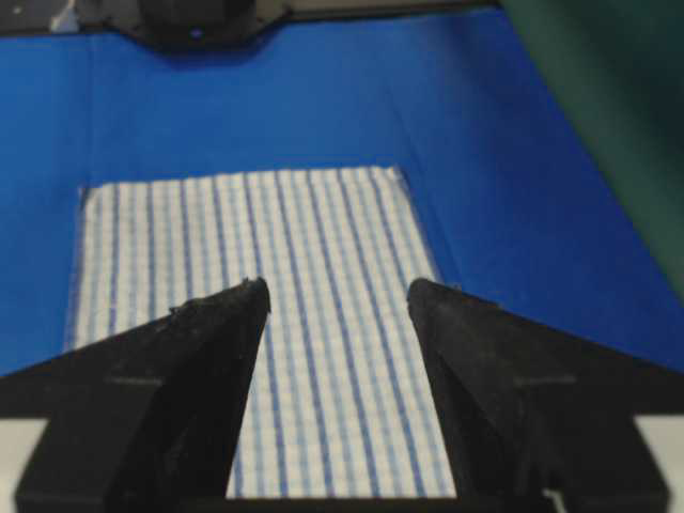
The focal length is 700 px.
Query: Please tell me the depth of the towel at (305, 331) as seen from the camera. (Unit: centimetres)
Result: Roughly 48.8 cm.
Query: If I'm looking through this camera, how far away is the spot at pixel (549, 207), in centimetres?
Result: Maybe 57.6 cm.
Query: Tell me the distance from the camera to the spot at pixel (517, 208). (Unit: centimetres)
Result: Approximately 57.4 cm.
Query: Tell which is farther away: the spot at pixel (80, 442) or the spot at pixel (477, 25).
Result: The spot at pixel (477, 25) is more distant.
